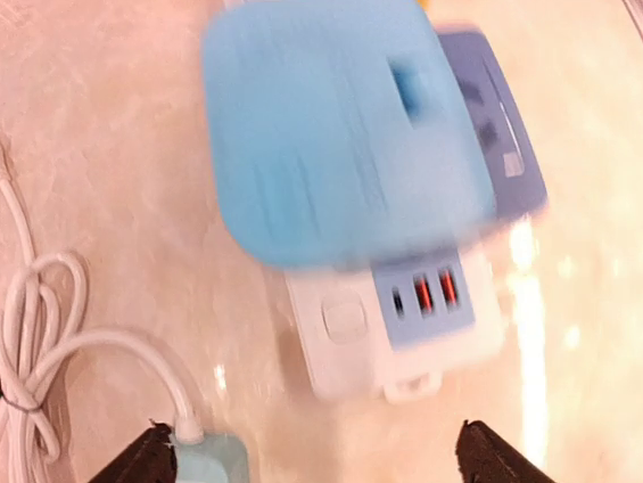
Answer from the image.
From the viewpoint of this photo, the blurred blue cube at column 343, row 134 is 3 inches away.
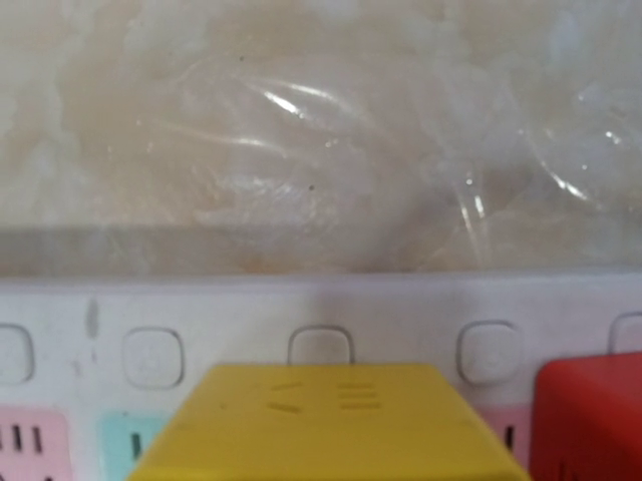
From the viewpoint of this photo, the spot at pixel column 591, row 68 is 5 inches away.
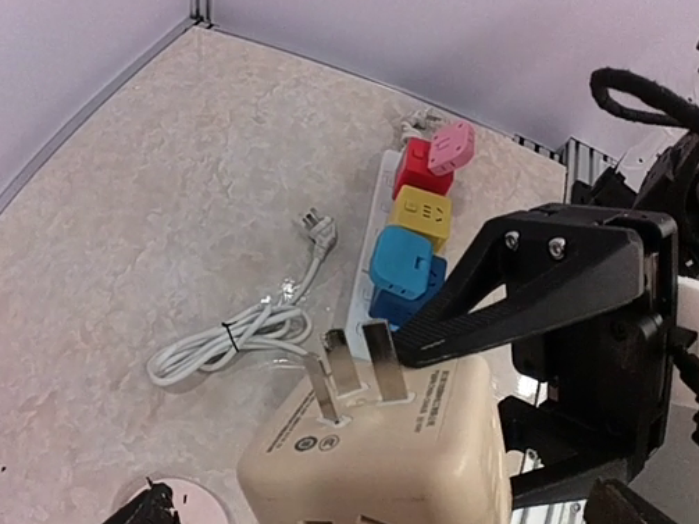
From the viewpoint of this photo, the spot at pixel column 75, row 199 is 22 inches away.
